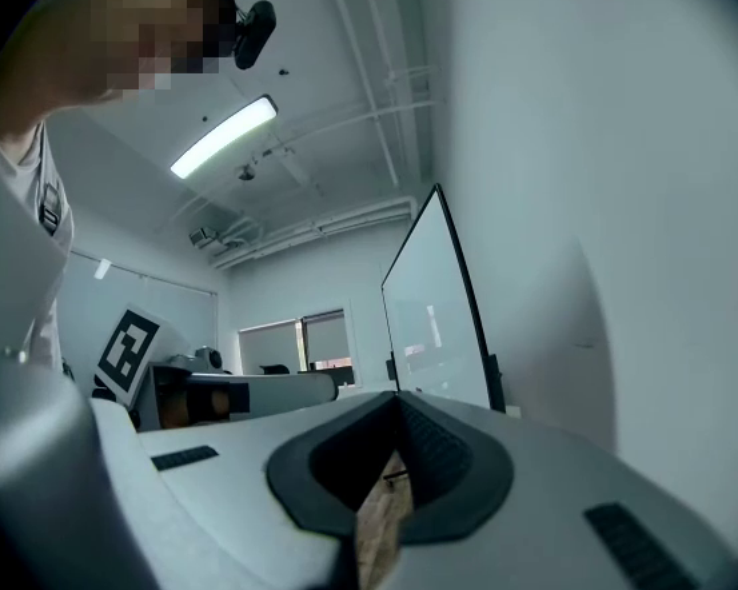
How much is the distance from the narrow whiteboard @ x=429, y=318 to the spot at x=280, y=212? I need it in m. Tell me briefly. That's roughly 3.01m.
How much is the distance from the spot at x=216, y=282 to the spot at x=503, y=361? I need it in m. Tell me briefly. That's roughly 4.03m.
How much is the distance from the spot at x=422, y=152 to the spot at x=318, y=232? I need it in m. Tell me briefly. That's roughly 1.71m.
How much is the distance from the spot at x=358, y=268 to the spot at x=284, y=196? I need it in m. Tell me briefly. That's roughly 1.69m.
The spot at x=358, y=268: how much farther than the narrow whiteboard @ x=429, y=318? I need it in m. Tell me briefly. by 1.80m
How far is the spot at x=216, y=282 from where the picture was taken? I need it in m. Tell me briefly. It's 3.02m away.
